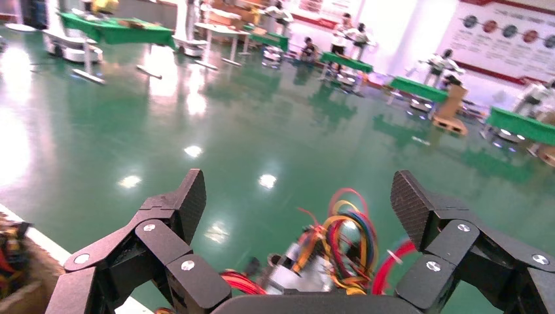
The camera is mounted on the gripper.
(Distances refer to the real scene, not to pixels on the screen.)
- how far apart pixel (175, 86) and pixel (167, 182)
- ~177.9 cm
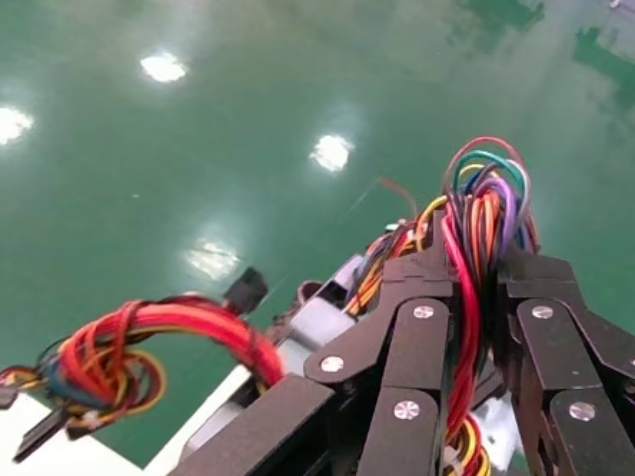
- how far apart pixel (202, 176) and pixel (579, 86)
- ~213.7 cm
